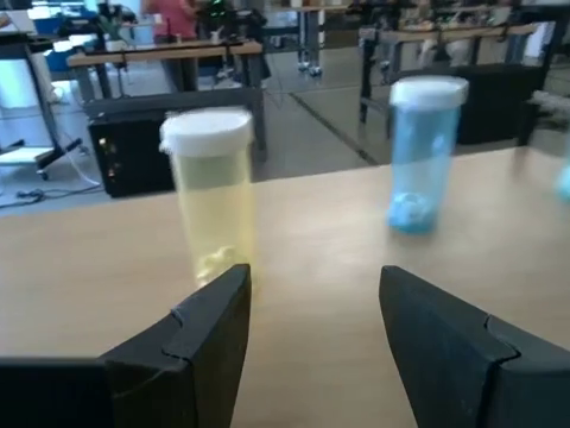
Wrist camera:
Q: Give me the range from the camera to pixel (12,164). Use centimeters.
A: around 292 centimeters
Q: Estimate how far from the lens pixel (480,382) is. Use centimeters.
A: around 6 centimeters
Q: For this image, determine the depth of pixel (169,70). Use centimeters.
A: around 288 centimeters
Q: Give the depth of pixel (107,180) relative to the camera. Use centimeters.
A: around 256 centimeters
Q: What distance is pixel (75,158) from the camera at (centimeters)?
A: around 322 centimeters
Q: What is the distance between the camera and pixel (101,128) (centimeters)?
A: around 240 centimeters
Q: Let me know the depth of pixel (340,181). Use centimeters.
A: around 22 centimeters
